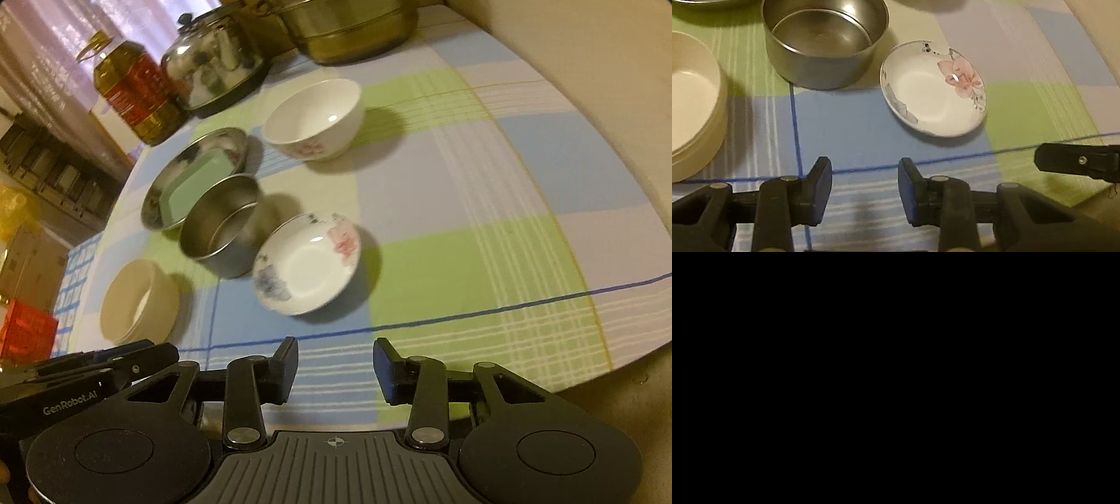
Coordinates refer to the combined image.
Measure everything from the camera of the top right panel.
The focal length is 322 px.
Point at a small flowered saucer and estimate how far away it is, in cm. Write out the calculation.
Position in the image: (932, 89)
Edges: (882, 63), (985, 116)
Span in pixels = sqrt((985 - 882)^2 + (116 - 63)^2) = 116 px
Physical span ≈ 10.7 cm
Distance from the camera = focal length * physical span / span in pixels = 322 * 10.7 / 116 = 29.7 cm
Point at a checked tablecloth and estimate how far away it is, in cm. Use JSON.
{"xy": [874, 132], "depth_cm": 27.2}
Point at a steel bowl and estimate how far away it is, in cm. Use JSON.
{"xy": [825, 28], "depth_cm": 32.3}
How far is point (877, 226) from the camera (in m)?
0.23
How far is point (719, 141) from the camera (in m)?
0.23
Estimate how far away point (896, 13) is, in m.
0.36
